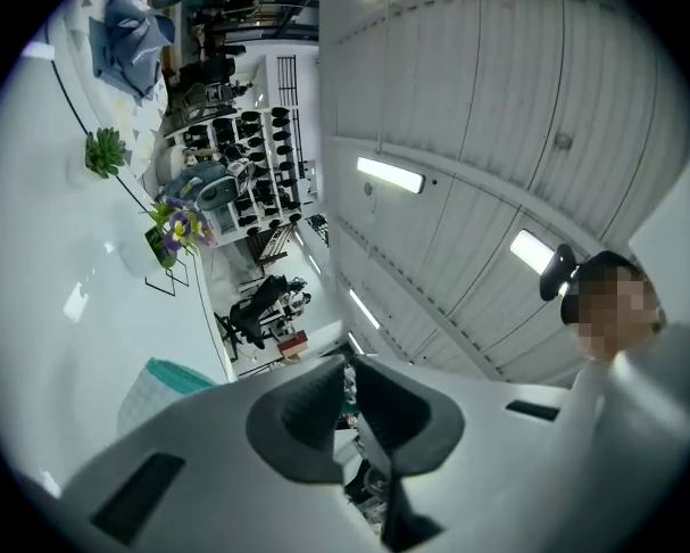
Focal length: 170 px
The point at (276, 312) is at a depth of 3.82 meters.
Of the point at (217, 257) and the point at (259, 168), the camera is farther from the point at (217, 257).
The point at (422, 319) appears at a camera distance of 2.89 meters.
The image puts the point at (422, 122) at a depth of 1.45 meters.
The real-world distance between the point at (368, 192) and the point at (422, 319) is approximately 2.31 meters.
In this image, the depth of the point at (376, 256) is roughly 3.33 meters.
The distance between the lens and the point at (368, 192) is 2.30 meters.
